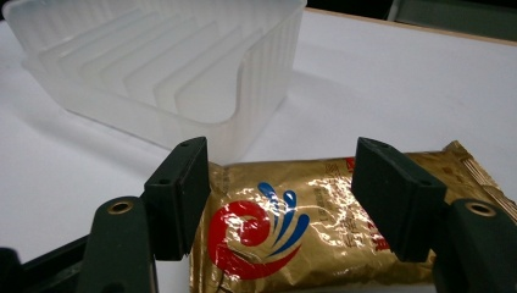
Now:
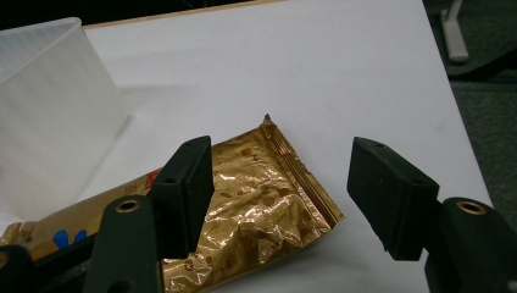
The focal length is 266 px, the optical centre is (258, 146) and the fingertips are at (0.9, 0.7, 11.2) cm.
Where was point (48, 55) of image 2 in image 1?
[285, 24]
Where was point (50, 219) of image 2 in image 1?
[244, 167]
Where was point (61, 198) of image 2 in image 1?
[237, 151]
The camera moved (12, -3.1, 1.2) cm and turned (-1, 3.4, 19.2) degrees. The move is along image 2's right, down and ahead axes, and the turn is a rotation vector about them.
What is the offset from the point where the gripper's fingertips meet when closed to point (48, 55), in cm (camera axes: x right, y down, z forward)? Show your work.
In image 1: (285, 24)
Lens distortion: small
Corrected for the turn = (285, 24) rotated by (1, -3.4, -19.2) degrees = (227, 19)
Shift in x = 227 - 48 = 179 px
Pixels from centre = 227 - 258 = -31 px
Depth = (focal length * move right - pixels from centre * move ahead) / shift = (266 * 12 - (-31) * 1.2) / 179 = (3192 - (-37.2)) / 179 = 3229.2 / 179 = 18.0 cm
Right of the camera: about -14.4 cm
Down from the camera: about -6.2 cm
From the fingertips = (right, down, depth) - fingertips = (-14.4, -6.2, 18.0) - (0.9, 0.7, 11.2) = (-15.3, -6.9, 6.8) cm
Is that point where the fingertips would close? no
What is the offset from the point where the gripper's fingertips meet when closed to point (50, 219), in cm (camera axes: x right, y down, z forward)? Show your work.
In image 1: (244, 167)
Lens distortion: small
Corrected for the turn = (244, 167) rotated by (1, -3.4, -19.2) degrees = (235, 169)
Shift in x = 235 - 50 = 185 px
Pixels from centre = 235 - 258 = -23 px
Depth = (focal length * move right - pixels from centre * move ahead) / shift = (266 * 12 - (-23) * 1.2) / 185 = (3192 - (-27.6)) / 185 = 3219.6 / 185 = 17.4 cm
Right of the camera = (x - centre x) * depth / focal length = (50 - 258) * 17.4 / 266 = -13.6 cm
Down from the camera = (y - centre y) * depth / focal length = (219 - 146) * 17.4 / 266 = 4.8 cm
From the fingertips = (right, down, depth) - fingertips = (-13.6, 4.8, 17.4) - (0.9, 0.7, 11.2) = (-14.5, 4.1, 6.2) cm
Is that point where the fingertips would close? no
